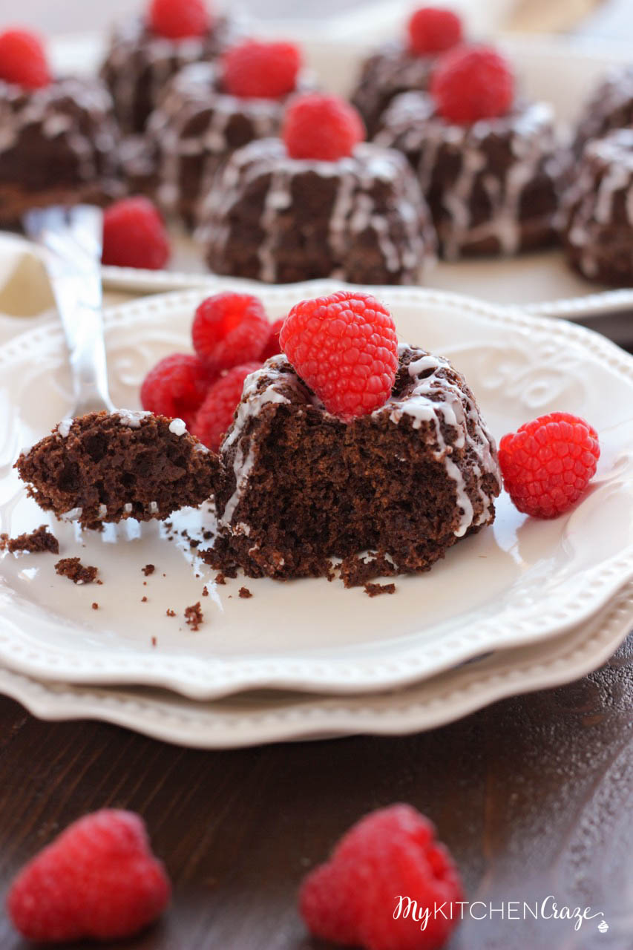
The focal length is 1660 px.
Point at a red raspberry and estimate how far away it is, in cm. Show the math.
Position in the image: (90, 882)
Edges: (10, 916), (153, 856)
Apparent size = √((153 − 10)² + (916 − 856)²) = 155 px
Real size ≈ 2.4 cm
Distance from the camera = focal length × real size ÷ apparent size = 1660 × 2.4 ÷ 155 = 25.7 cm
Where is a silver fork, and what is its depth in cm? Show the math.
Position in the image: (76, 295)
Edges: (63, 208), (95, 411)
Apparent size = √((95 − 63)² + (411 − 208)²) = 206 px
Real size ≈ 5.0 cm
Distance from the camera = focal length × real size ÷ apparent size = 1660 × 5.0 ÷ 206 = 40.3 cm
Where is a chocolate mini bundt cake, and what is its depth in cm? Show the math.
Position in the image: (352, 475)
Edges: (217, 501), (494, 447)
Apparent size = √((494 − 217)² + (501 − 447)²) = 282 px
Real size ≈ 5.4 cm
Distance from the camera = focal length × real size ÷ apparent size = 1660 × 5.4 ÷ 282 = 31.8 cm
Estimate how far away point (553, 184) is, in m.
0.531
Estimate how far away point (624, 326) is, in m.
0.439
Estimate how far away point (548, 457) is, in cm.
32.3
